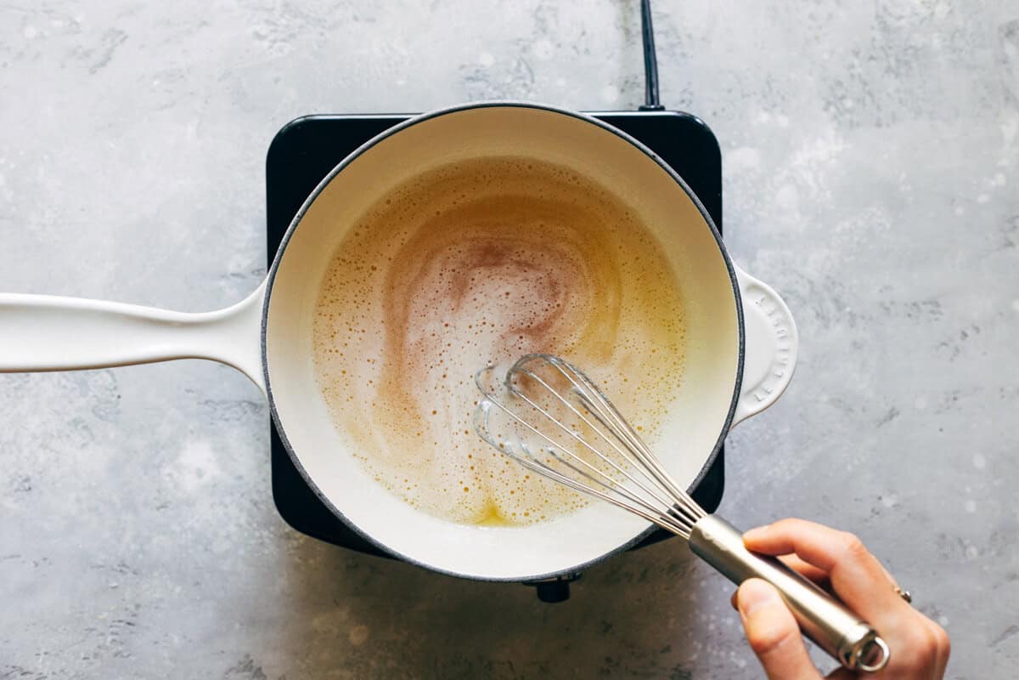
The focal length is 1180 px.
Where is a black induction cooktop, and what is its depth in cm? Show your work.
Pixel: (340, 139)
Edge pixels: (274, 425), (702, 123)
Apparent size = √((702 − 274)² + (425 − 123)²) = 524 px
Actual size ≈ 24.0 cm
Distance from the camera = focal length × actual size / apparent size = 1180 × 24.0 / 524 = 54.0 cm
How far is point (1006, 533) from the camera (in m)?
0.612
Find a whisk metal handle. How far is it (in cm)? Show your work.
Pixel: (796, 597)
Edge pixels: (694, 525), (883, 664)
Apparent size = √((883 − 694)² + (664 − 525)²) = 235 px
Actual size ≈ 8.3 cm
Distance from the camera = focal length × actual size / apparent size = 1180 × 8.3 / 235 = 41.7 cm
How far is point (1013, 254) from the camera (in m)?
0.615
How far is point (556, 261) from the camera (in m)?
0.593
